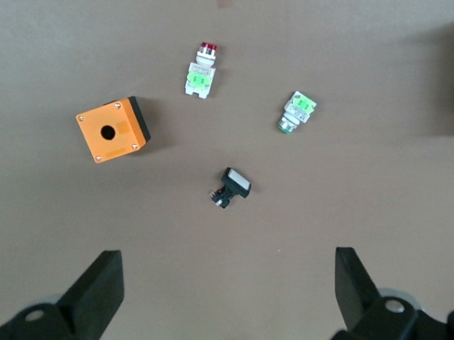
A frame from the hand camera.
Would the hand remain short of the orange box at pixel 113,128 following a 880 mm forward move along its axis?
no
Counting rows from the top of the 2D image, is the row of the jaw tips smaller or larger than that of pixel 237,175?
larger
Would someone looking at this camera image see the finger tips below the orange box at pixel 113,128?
yes
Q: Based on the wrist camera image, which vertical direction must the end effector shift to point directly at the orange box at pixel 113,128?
up
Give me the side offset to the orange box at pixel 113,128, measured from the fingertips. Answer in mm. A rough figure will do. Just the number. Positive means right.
-194
